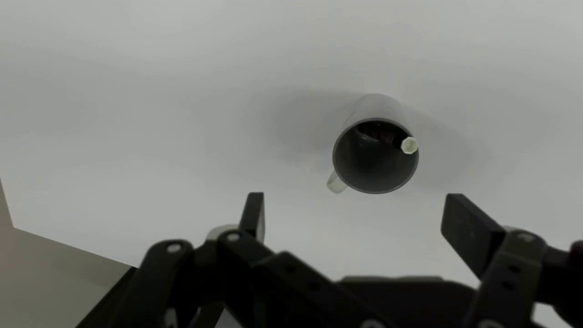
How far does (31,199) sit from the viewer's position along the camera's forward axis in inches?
26.50

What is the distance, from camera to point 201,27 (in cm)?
44.6

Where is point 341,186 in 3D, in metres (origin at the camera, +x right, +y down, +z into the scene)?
(0.056, 0.025, 0.392)

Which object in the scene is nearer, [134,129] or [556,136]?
[556,136]

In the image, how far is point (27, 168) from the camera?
0.636 metres

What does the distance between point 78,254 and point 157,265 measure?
1.145 metres

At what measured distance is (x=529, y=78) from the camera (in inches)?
15.45

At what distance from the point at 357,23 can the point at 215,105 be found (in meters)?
0.228

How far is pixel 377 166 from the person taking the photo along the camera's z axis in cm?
40.5

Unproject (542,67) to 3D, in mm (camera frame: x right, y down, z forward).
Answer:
(286, -113, 385)

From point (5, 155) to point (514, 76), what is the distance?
845 mm

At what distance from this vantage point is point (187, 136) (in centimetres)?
52.7

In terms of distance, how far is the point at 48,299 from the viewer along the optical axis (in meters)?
0.927

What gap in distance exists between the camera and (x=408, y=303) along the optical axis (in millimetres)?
88

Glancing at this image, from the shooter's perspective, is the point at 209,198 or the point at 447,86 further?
the point at 209,198

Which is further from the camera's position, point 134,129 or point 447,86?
point 134,129

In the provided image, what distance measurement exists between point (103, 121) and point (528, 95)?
24.11 inches

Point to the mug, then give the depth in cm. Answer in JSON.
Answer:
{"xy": [380, 106], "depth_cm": 36.9}
